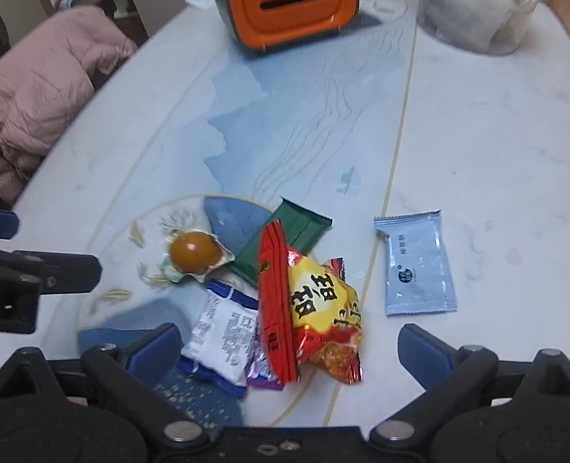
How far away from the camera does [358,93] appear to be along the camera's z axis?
415 mm

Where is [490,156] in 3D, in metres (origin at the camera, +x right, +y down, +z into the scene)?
(0.223, -0.084, 0.341)

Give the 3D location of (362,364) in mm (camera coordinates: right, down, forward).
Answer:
(60, 103, 261)

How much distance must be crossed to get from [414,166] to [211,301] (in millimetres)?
237

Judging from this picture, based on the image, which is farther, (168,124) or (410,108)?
(168,124)

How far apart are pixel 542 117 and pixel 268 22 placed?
0.389 metres

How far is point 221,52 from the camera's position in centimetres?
50.8

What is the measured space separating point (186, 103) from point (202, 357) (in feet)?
1.102

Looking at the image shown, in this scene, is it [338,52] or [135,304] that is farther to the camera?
[338,52]

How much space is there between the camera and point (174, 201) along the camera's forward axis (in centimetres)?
37.0

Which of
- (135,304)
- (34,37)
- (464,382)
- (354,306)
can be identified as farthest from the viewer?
(34,37)

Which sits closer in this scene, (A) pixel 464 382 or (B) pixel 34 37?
(A) pixel 464 382

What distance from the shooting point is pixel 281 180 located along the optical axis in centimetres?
36.1

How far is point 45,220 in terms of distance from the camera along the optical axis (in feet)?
1.281

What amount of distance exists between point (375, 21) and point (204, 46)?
284 millimetres

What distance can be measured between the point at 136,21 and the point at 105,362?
3.035m

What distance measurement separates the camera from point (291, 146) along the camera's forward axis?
38.4 centimetres

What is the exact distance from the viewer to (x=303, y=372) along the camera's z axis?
0.266 metres

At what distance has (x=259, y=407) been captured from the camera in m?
0.255

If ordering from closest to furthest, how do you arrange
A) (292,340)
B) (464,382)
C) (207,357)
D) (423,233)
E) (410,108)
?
1. (464,382)
2. (292,340)
3. (207,357)
4. (423,233)
5. (410,108)

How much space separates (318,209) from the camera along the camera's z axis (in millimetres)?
338

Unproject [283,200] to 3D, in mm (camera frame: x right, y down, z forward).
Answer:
(-2, -29, 339)

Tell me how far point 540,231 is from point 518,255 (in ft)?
0.140
